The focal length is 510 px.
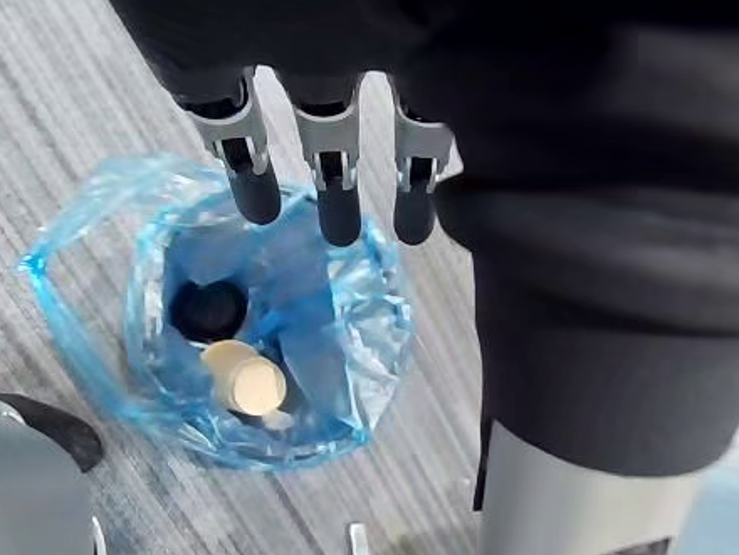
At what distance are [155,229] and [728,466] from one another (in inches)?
26.12

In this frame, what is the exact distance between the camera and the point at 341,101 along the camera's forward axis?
13.4 centimetres

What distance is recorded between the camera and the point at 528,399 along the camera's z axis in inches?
2.73

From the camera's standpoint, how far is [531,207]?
0.198 ft

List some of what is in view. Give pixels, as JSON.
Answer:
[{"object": "blue bag", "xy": [86, 251]}]

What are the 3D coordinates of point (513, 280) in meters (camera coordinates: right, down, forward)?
(0.019, 0.000, 0.065)

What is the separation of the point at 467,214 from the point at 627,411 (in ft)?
0.11

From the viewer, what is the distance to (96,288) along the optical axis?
581 mm

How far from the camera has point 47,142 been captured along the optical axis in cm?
57.6

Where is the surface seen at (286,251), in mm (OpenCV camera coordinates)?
(-77, -23, 492)

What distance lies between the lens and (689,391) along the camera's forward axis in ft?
0.20

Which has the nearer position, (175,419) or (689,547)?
(175,419)

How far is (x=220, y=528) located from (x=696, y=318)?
645 millimetres

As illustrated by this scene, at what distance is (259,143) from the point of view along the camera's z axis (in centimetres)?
15.7

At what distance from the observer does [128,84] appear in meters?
0.61

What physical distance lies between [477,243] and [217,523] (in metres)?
0.63

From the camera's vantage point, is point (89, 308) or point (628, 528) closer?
point (628, 528)
